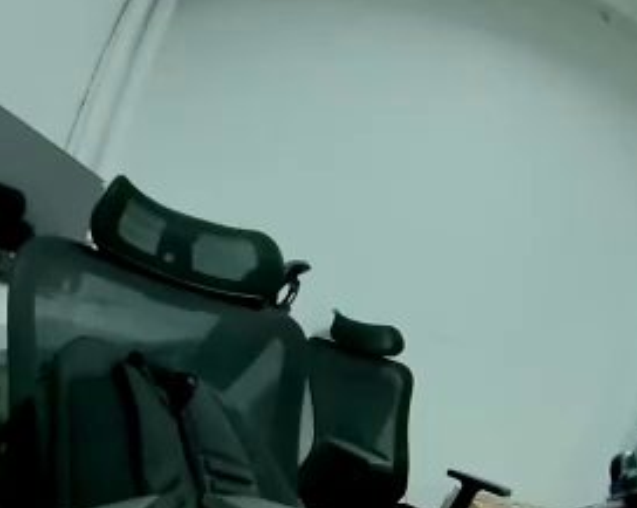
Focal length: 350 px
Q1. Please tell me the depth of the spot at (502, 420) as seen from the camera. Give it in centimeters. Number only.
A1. 172

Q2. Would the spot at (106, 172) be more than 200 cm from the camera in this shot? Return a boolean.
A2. False

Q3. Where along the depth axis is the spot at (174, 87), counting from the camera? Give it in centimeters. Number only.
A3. 177

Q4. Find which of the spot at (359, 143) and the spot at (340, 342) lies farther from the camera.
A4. spot at (359, 143)

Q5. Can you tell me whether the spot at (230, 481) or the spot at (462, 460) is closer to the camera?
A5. spot at (230, 481)

